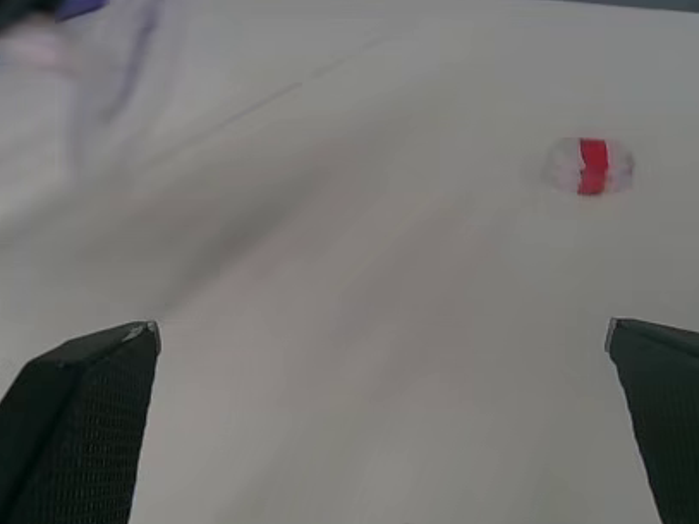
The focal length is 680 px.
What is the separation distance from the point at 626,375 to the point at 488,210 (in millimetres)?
199

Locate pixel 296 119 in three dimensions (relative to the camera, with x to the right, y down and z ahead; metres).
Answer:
(-0.031, -0.082, 0.392)

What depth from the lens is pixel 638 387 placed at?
95mm

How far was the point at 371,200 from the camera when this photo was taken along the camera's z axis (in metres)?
0.307

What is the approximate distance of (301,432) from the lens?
197 millimetres

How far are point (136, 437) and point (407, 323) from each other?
154 millimetres

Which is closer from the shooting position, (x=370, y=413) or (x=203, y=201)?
(x=370, y=413)

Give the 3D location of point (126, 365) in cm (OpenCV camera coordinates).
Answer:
(-2.9, 1.3, 8.7)

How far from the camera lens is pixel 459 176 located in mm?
321

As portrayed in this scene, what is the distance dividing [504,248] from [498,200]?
0.121 feet

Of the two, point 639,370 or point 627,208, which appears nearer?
point 639,370

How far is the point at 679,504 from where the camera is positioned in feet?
0.274

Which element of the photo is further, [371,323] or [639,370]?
[371,323]

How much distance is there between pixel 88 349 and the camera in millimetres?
83

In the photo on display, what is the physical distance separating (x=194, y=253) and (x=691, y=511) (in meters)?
0.229

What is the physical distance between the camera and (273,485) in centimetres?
18.1

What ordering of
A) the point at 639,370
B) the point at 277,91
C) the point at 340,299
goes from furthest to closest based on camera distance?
the point at 277,91 > the point at 340,299 > the point at 639,370

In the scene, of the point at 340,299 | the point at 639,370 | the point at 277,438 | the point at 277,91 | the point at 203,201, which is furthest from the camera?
the point at 277,91

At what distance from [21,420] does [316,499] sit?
0.121 meters

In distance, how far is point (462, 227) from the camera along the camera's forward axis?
285mm

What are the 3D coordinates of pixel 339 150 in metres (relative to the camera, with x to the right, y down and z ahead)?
(-0.005, -0.058, 0.352)

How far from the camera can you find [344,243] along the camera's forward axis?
281mm
